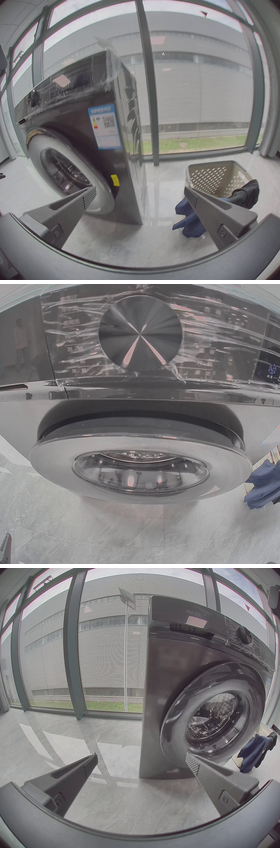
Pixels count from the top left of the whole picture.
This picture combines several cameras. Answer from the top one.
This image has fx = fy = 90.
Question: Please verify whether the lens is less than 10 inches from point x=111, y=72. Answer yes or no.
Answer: yes

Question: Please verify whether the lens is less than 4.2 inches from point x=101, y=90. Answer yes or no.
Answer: no

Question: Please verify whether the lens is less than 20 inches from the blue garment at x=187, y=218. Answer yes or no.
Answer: yes

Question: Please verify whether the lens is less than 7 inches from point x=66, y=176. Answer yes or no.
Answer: no

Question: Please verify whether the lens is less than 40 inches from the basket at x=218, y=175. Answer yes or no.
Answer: yes

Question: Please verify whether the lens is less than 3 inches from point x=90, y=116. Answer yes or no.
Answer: no

